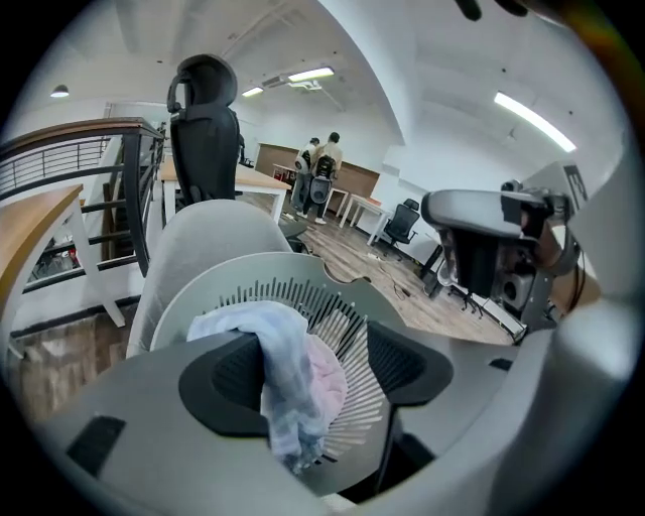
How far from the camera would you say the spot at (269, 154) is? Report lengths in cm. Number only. 442.3
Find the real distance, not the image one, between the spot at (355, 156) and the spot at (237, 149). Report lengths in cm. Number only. 357.6
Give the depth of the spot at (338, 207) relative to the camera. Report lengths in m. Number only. 3.641
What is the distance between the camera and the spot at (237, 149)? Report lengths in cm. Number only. 28.8
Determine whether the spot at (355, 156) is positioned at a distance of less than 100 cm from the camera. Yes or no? No.
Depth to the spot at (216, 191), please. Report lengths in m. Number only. 0.366
